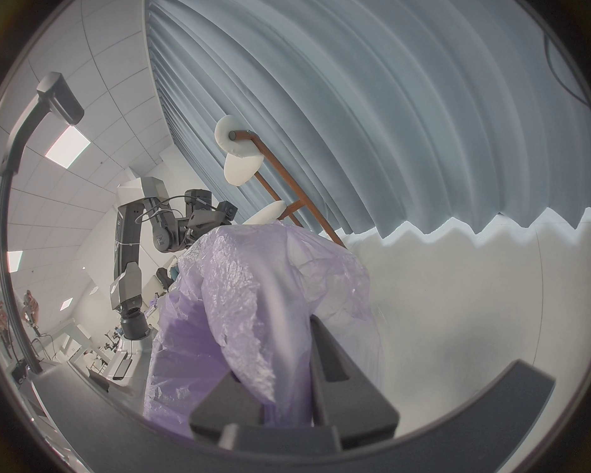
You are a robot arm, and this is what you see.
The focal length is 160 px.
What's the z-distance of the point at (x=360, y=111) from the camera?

about 46.3cm

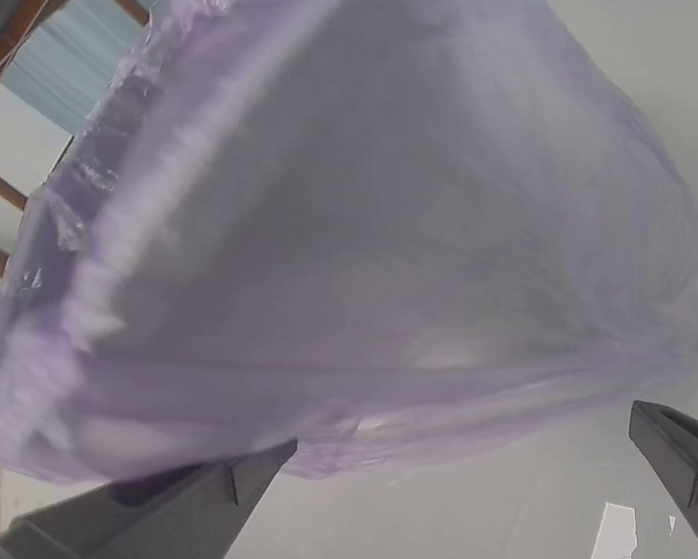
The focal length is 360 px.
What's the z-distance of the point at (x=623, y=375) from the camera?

about 17.8cm

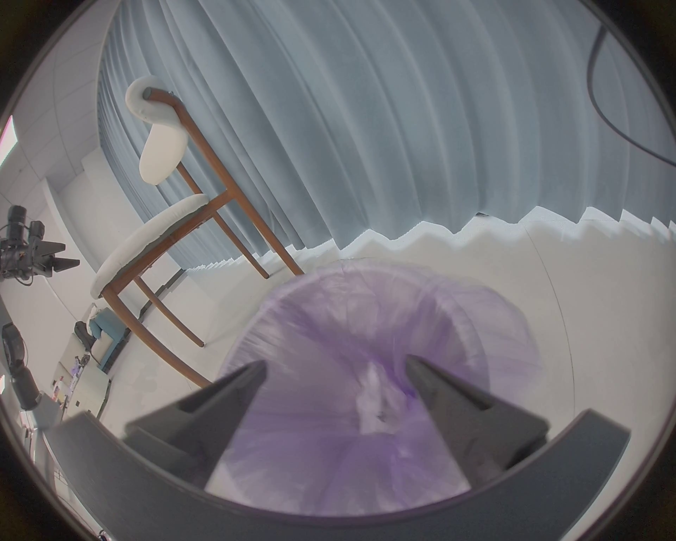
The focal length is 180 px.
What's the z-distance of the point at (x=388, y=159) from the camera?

about 42.7cm

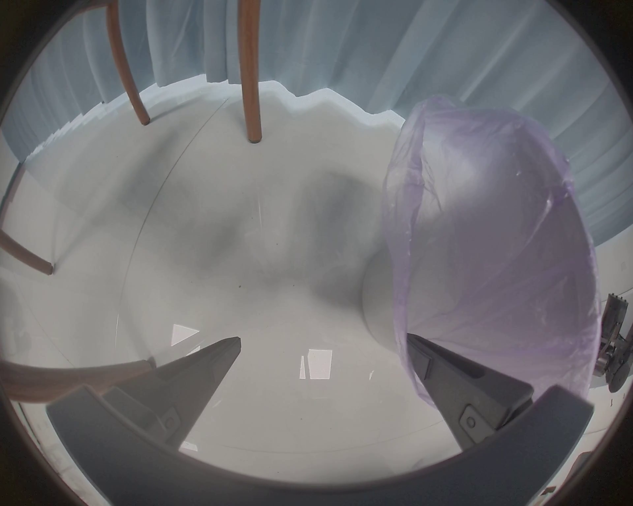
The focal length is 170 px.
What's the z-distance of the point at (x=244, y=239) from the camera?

about 23.1cm

